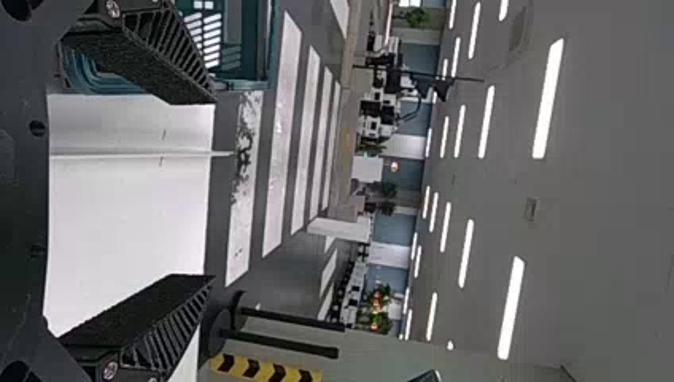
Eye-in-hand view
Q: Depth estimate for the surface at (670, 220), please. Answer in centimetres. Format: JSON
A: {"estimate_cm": 196.8}
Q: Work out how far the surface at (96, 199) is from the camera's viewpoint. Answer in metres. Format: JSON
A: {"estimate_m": 0.396}
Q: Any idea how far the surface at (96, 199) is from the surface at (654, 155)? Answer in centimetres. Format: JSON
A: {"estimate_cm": 288.0}
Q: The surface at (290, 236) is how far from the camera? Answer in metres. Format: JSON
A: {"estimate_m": 4.169}
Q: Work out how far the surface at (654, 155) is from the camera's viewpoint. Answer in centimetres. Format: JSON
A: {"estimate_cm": 215.0}
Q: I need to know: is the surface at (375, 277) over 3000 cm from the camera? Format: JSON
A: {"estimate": false}
